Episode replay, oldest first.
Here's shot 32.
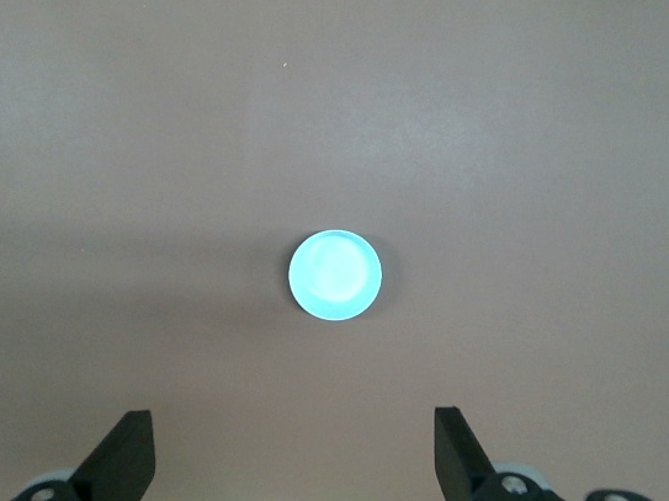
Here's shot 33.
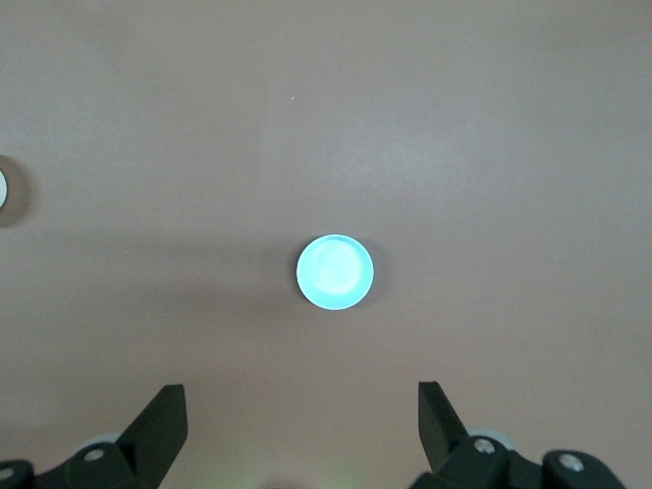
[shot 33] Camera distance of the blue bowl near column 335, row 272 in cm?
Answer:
The distance between the lens and the blue bowl near column 335, row 272 is 65.1 centimeters.
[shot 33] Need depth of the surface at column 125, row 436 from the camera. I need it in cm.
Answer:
The estimated depth of the surface at column 125, row 436 from the camera is 11.6 centimeters.
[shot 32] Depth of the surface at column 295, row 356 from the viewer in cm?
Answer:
The photo places the surface at column 295, row 356 at a depth of 68.0 centimeters.
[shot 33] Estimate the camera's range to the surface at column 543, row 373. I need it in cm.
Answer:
The surface at column 543, row 373 sits 68.3 centimeters from the camera.
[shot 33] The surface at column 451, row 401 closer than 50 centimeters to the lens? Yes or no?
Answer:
no
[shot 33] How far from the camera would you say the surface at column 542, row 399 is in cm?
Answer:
From the lens, the surface at column 542, row 399 is about 69.0 centimeters away.
